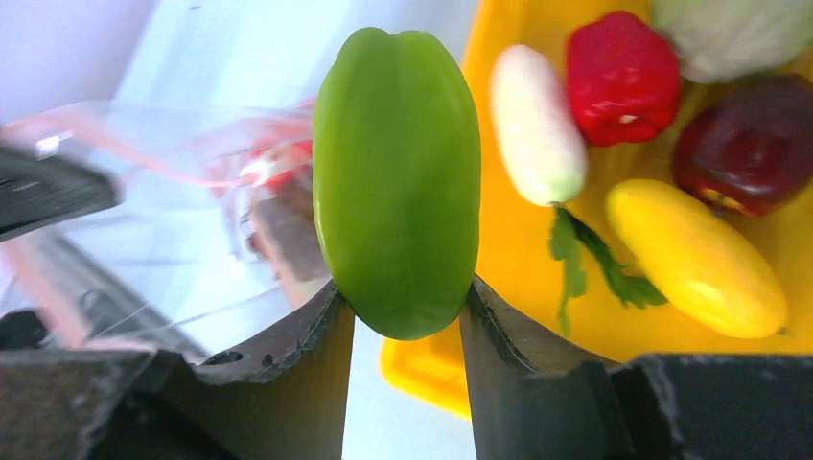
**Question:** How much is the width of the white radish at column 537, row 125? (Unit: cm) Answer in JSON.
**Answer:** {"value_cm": 5.6}

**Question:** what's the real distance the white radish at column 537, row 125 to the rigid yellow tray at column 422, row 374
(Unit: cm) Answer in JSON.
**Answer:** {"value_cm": 19.9}

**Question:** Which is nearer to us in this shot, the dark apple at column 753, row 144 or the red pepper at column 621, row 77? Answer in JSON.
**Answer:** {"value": "dark apple"}

